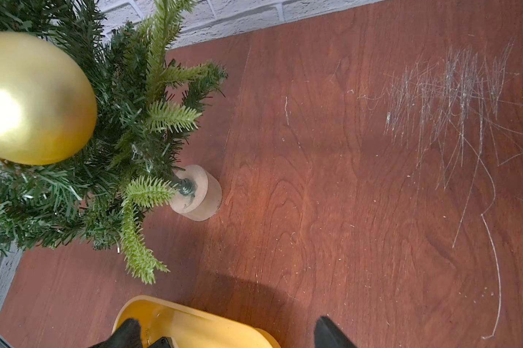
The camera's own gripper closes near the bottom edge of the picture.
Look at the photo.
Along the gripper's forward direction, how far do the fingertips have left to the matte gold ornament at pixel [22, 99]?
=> Looks like 4.5 centimetres.
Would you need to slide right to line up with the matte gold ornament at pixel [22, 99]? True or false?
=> false
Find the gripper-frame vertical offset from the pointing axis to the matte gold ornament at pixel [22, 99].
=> Go 7.5 centimetres up.
